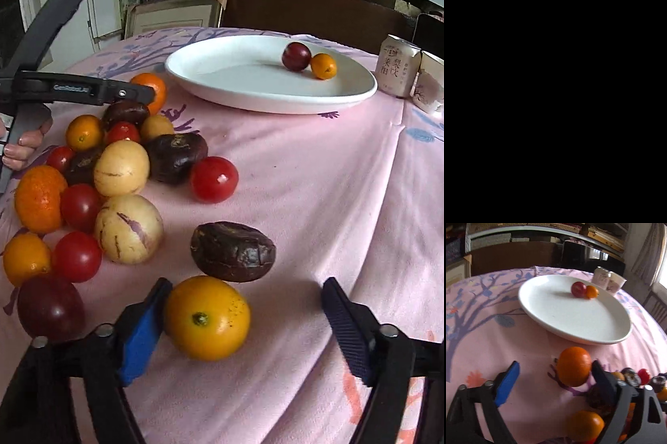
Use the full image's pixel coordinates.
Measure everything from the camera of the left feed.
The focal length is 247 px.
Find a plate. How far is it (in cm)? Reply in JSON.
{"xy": [247, 81], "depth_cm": 25.9}
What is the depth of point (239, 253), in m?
0.100
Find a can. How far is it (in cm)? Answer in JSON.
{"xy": [397, 65], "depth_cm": 24.9}
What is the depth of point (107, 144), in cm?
16.5
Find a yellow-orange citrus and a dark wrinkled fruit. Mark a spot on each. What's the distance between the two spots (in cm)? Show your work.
Yellow-orange citrus: at (207, 317), depth ≈ 8.0 cm
Dark wrinkled fruit: at (233, 251), depth ≈ 10.1 cm
Offset in the image plane ≈ 2.2 cm
Depth offset = 10.1 − 8.0 = 2.1 cm
Distance = √(offset in the image plane² + depth offset²) = √(2.2² + 2.1²) = 3.0 cm
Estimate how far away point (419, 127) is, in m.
0.228
